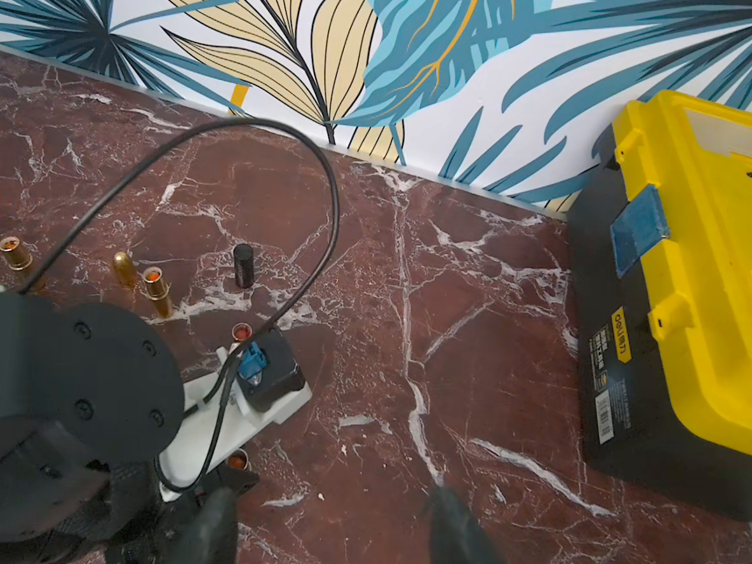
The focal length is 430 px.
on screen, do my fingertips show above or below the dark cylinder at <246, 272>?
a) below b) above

a

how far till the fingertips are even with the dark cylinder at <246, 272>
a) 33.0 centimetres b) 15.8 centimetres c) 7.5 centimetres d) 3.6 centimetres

a

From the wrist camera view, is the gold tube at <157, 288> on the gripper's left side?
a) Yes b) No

a

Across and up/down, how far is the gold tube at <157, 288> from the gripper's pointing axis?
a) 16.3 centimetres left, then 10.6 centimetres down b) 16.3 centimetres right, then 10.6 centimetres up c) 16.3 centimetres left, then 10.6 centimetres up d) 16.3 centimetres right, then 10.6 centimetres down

a

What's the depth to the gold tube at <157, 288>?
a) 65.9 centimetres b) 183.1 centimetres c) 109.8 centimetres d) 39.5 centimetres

d

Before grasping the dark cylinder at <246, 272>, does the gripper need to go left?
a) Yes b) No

a

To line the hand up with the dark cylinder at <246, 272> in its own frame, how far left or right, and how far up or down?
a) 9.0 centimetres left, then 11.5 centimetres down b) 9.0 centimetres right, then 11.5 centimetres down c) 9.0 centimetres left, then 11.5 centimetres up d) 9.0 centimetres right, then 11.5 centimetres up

a

